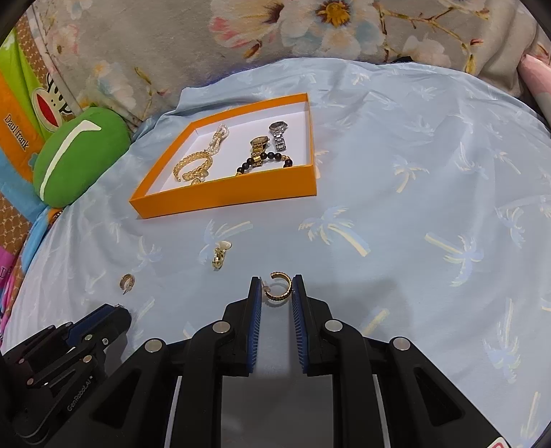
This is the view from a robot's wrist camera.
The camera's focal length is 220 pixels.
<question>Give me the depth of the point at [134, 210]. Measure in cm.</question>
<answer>Its depth is about 25.9cm.</answer>
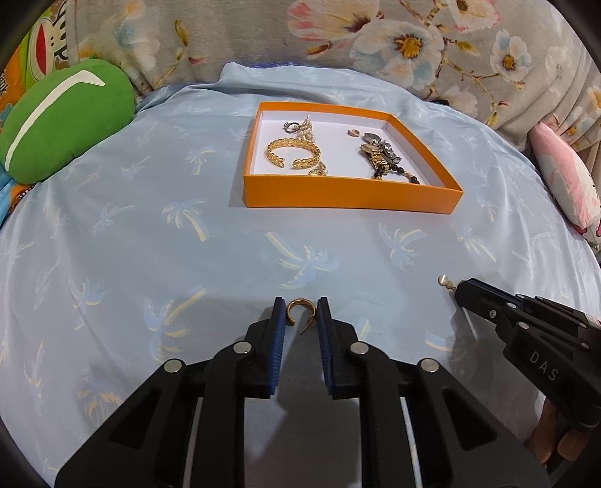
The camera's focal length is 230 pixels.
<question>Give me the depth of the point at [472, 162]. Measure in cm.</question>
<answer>Its depth is about 30.0cm.</answer>
